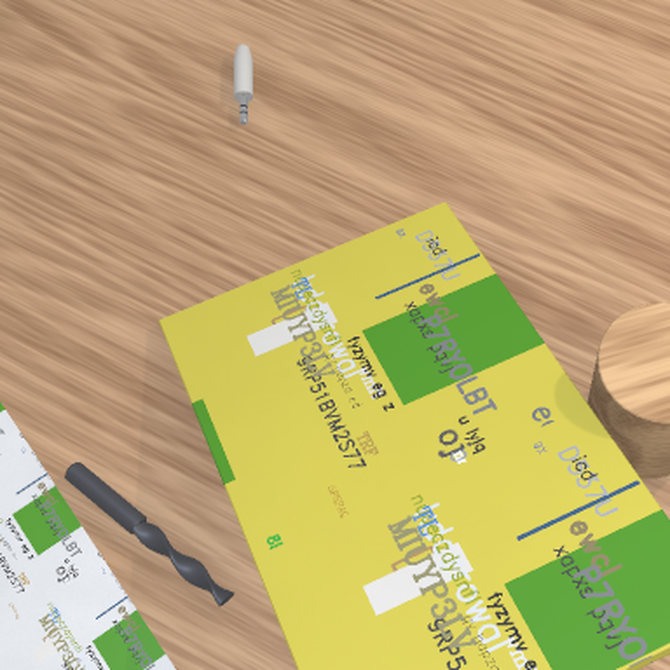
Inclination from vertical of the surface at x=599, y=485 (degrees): 72
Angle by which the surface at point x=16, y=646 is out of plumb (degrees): 90
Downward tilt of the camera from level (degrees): 64
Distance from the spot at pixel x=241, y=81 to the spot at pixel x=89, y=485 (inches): 7.6
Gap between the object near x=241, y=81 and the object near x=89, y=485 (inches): 6.5
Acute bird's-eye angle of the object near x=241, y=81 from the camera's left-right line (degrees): 88
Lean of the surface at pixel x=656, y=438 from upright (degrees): 0
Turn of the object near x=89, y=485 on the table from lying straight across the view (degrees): 41
